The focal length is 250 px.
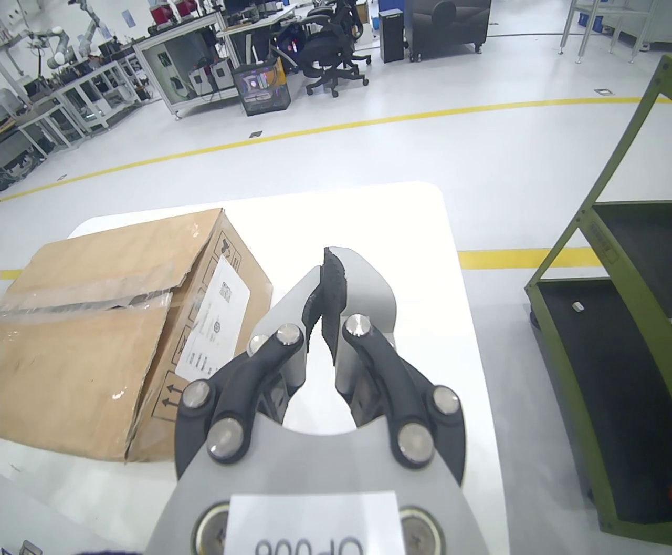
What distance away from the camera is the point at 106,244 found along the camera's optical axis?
0.302 m

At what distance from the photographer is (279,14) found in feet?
8.296

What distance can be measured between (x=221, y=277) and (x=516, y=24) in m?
4.893

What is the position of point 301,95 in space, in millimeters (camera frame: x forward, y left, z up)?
(2706, 257, 1901)

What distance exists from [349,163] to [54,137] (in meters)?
5.113

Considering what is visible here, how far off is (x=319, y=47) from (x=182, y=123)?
188.2cm

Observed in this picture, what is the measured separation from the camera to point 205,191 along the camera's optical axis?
6.198 feet

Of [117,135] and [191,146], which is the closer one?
[191,146]

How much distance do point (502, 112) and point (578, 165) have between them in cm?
72.4

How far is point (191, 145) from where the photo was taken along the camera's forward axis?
250.9 centimetres

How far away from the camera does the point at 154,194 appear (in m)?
2.055

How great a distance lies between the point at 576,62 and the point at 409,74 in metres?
1.561

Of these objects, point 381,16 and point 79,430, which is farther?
point 381,16

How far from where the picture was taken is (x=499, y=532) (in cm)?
19.2

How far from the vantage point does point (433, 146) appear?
161.2cm

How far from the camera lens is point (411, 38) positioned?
8.165ft

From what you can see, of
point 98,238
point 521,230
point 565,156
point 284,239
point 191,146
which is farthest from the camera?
point 191,146

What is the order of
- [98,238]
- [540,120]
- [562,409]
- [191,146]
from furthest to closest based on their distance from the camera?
1. [191,146]
2. [540,120]
3. [562,409]
4. [98,238]

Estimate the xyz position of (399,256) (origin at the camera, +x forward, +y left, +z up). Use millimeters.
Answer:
(396, -117, 19)

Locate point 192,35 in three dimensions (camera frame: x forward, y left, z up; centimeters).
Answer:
(277.0, 154.6, 275.4)

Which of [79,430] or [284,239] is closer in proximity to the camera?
[79,430]

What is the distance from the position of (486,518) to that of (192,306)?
1.058 ft

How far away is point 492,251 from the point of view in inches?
41.68
